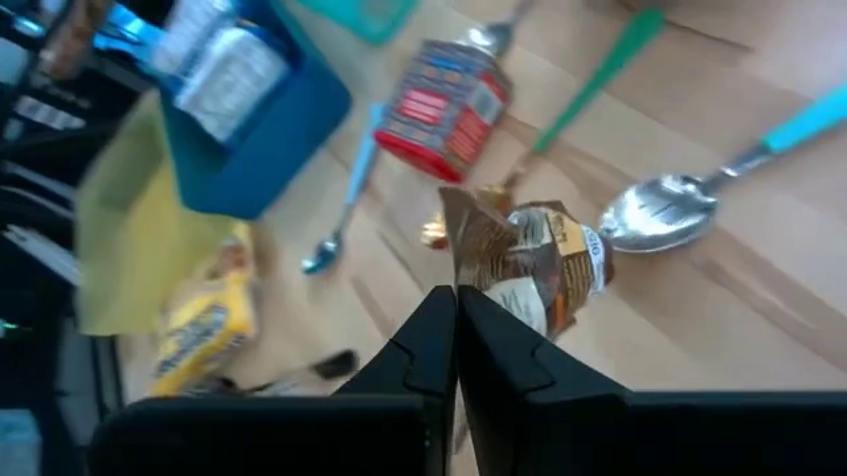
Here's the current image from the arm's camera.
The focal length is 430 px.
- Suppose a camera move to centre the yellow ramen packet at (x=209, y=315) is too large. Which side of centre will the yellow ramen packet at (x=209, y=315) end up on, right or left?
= right
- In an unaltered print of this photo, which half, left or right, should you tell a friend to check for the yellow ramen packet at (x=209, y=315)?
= left
